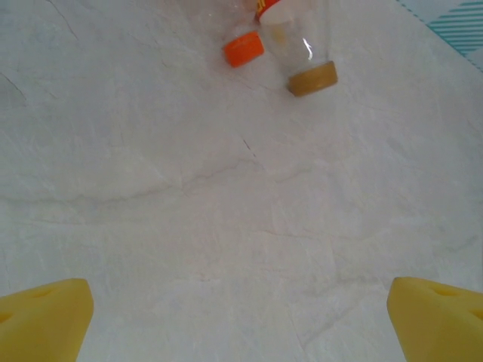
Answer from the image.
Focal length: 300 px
Should the gripper move to the right or to the left in order to pull away from the brown cap @ (x=313, y=79)? left
Would the orange cap @ (x=243, y=49) be too far for the gripper if its fingertips can move just 8.9 cm? yep
Which vertical image direction gets the gripper lined up with the brown cap @ (x=313, y=79)? up
Would a 30 cm forward shift leave the gripper's fingertips short of the brown cap @ (x=313, y=79)? nope
